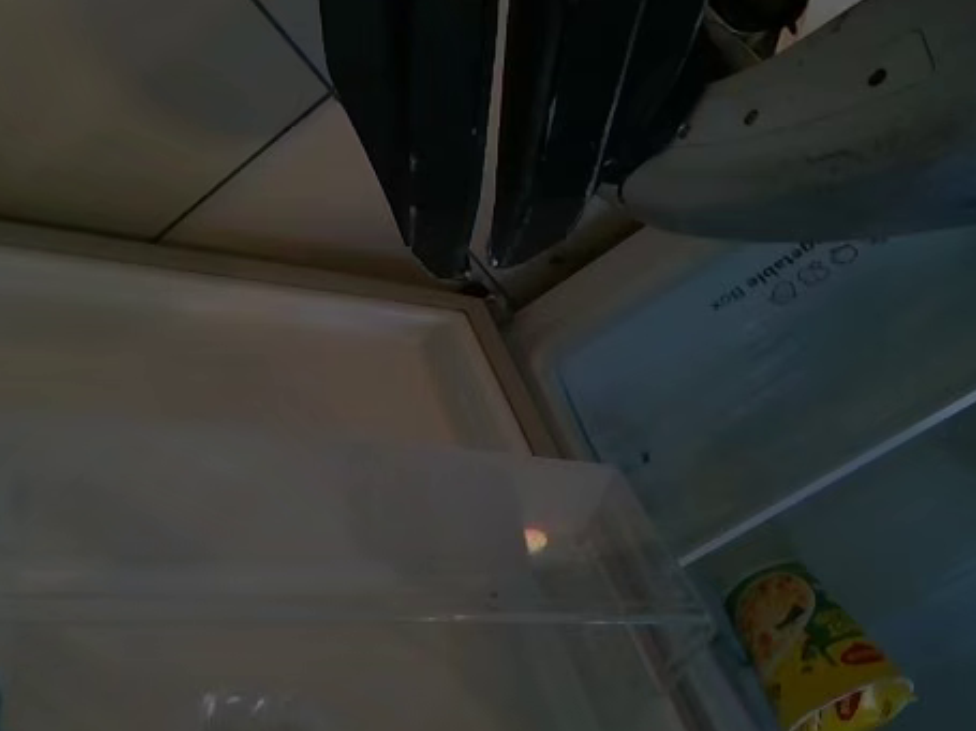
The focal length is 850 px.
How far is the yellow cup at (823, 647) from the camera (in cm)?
50.7
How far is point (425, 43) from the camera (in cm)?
7.0
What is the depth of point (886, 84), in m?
0.273
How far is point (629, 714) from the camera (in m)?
0.428
